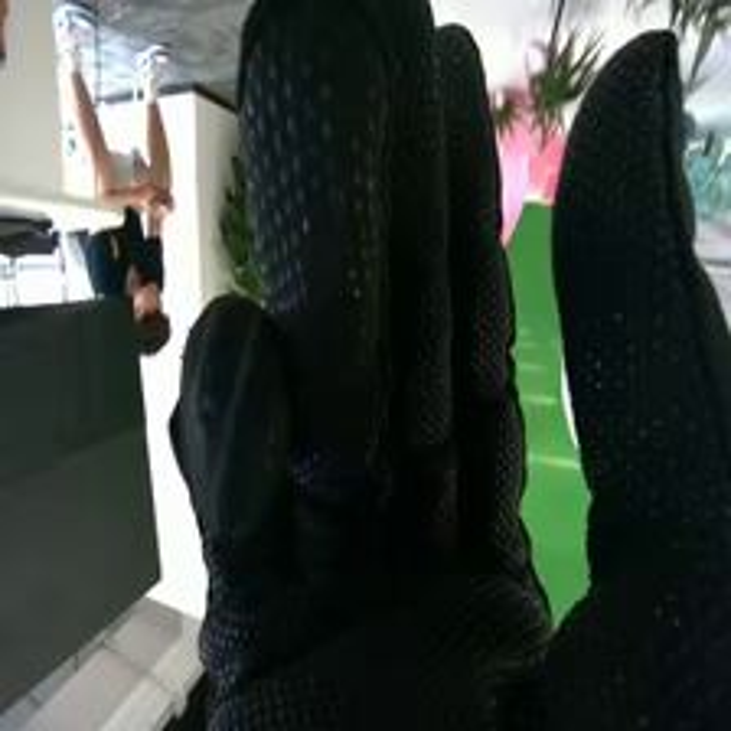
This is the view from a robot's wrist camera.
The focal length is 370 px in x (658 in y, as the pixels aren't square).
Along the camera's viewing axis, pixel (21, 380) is 23 inches out.
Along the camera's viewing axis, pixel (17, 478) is 23 inches out.
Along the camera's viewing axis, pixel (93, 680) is 107 inches out.
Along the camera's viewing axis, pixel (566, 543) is 51 inches out.
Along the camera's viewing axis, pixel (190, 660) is 114 inches out.
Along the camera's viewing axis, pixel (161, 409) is 116 inches out.
